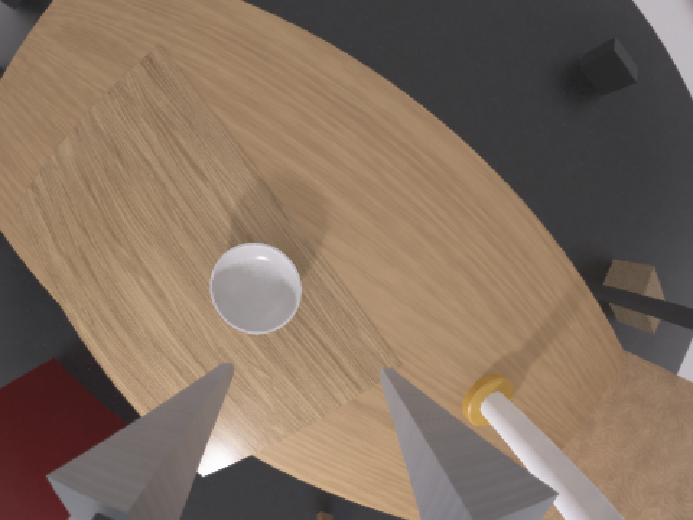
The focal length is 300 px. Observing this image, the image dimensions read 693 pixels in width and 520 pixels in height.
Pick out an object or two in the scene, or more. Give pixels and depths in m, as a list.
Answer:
- bowl (256, 288): 0.364 m

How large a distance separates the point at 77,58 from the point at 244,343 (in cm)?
56.8

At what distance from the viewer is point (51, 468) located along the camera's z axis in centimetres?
63.0

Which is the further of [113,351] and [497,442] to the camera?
[497,442]

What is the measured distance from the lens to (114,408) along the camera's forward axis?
1218mm

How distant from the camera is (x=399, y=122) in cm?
36.8

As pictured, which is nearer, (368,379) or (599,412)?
(368,379)

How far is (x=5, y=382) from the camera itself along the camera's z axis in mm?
1071

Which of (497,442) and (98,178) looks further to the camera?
(497,442)

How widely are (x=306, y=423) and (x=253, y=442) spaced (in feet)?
0.307

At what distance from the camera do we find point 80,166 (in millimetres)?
312

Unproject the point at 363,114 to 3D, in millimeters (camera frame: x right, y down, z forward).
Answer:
(26, -187, 362)

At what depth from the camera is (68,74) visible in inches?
11.22

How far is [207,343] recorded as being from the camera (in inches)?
14.47

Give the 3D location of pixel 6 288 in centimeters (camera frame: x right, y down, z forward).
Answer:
(-216.0, 18.9, 103.2)

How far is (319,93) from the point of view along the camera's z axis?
0.351 metres

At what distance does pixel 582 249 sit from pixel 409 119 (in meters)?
1.739

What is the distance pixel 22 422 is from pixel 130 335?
1388 millimetres
